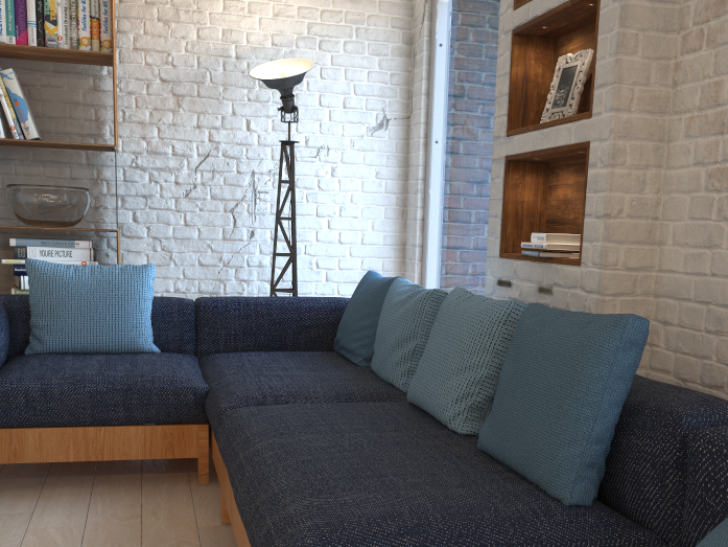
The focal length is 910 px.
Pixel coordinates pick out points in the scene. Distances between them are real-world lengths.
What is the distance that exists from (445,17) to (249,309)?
6.48 ft

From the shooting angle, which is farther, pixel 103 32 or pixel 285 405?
pixel 103 32

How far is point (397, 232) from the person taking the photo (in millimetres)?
5394

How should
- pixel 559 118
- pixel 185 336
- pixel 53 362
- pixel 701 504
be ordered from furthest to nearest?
pixel 185 336
pixel 53 362
pixel 559 118
pixel 701 504

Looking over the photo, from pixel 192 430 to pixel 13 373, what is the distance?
67 cm

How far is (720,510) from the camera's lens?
158cm

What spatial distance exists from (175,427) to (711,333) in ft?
6.38

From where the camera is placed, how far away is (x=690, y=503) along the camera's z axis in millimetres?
1693

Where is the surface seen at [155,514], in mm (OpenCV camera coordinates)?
(-714, 817, 3059)

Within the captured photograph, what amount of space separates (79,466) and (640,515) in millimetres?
2509

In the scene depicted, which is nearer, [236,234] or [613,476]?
[613,476]

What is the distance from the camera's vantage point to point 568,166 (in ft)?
10.9

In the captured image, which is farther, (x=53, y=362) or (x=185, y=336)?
(x=185, y=336)

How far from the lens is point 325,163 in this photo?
208 inches

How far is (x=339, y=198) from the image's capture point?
17.4ft

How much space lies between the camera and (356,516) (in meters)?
1.75

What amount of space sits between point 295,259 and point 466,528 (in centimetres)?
320

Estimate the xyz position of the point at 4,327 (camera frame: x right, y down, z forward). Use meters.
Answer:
(-1.44, 0.23, 3.74)

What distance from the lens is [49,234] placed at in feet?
16.3

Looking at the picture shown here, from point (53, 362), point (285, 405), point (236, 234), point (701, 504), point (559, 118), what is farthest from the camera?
point (236, 234)

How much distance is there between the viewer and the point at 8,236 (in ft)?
16.1

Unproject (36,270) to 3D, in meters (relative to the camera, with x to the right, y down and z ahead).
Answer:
(-1.36, 0.00, 3.90)

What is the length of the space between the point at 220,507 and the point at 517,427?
134 centimetres
